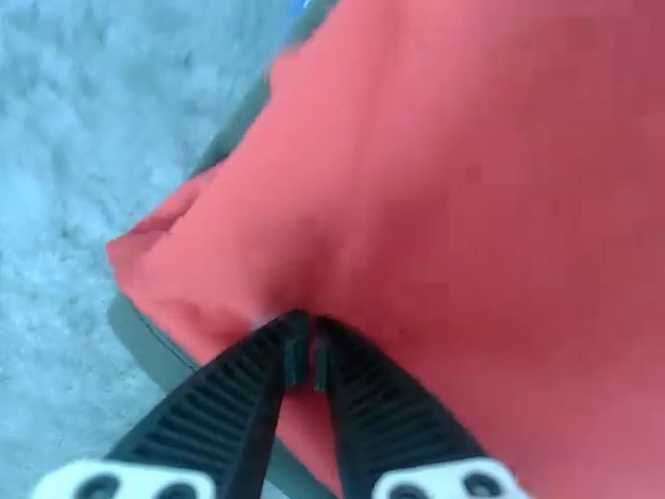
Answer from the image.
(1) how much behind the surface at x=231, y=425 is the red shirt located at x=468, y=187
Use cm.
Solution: Approximately 5.5 cm.
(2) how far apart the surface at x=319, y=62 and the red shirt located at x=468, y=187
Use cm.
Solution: Approximately 5.8 cm.
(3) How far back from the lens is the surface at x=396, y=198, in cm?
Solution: Approximately 14.6 cm.
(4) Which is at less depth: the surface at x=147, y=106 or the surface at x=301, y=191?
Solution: The surface at x=301, y=191.
